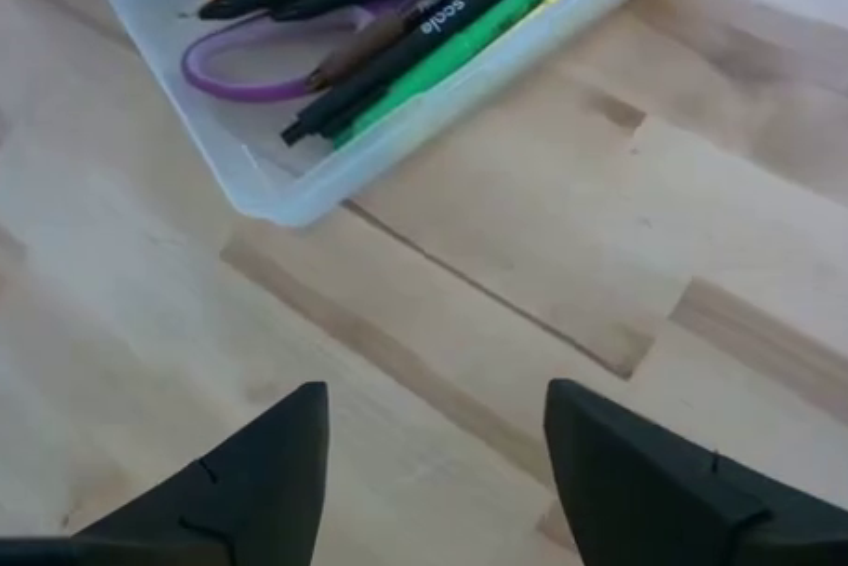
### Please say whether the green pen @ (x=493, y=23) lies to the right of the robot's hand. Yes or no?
yes

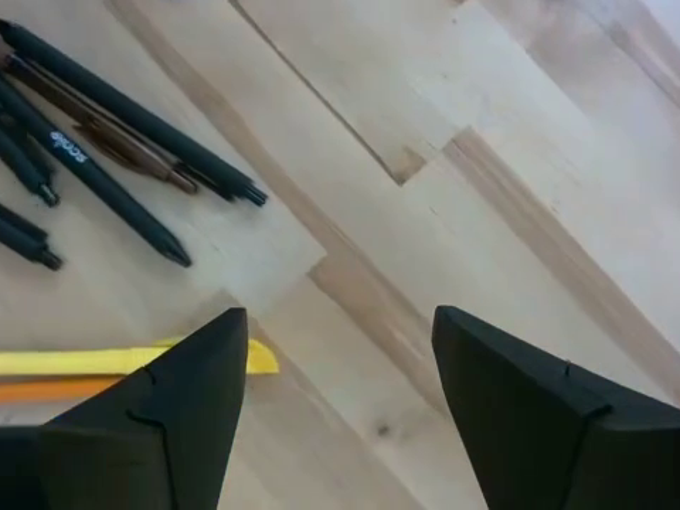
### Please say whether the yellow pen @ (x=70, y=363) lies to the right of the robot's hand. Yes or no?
no

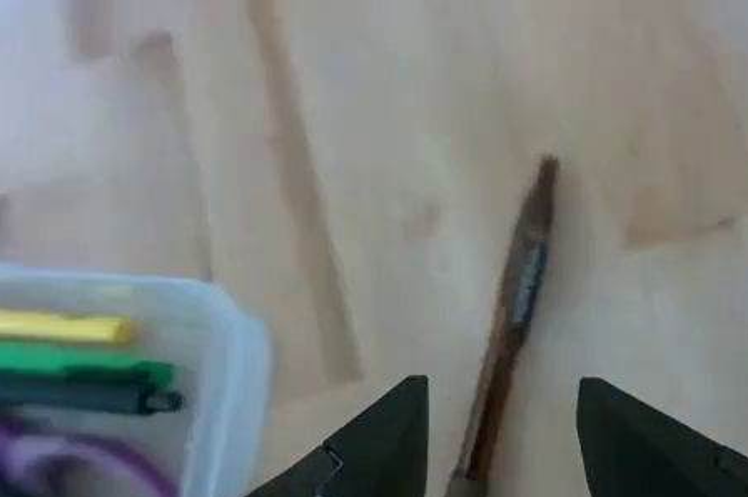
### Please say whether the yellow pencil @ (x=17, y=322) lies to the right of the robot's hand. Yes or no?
no

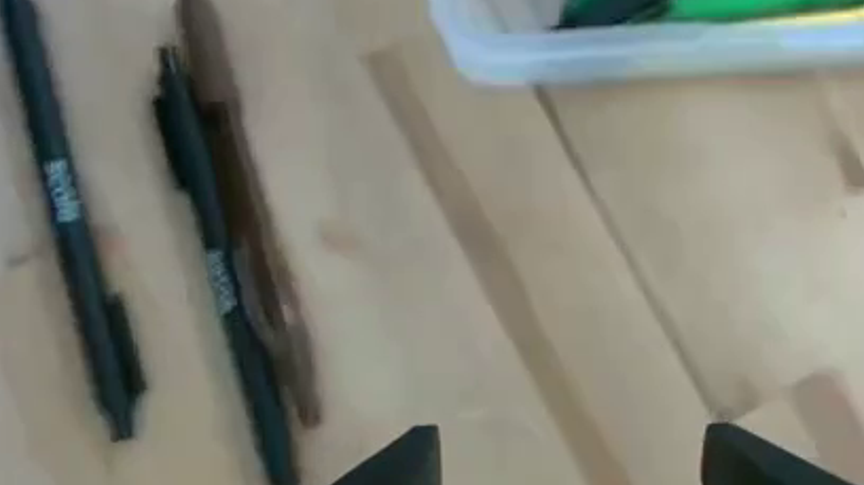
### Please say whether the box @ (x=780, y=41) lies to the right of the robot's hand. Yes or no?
yes

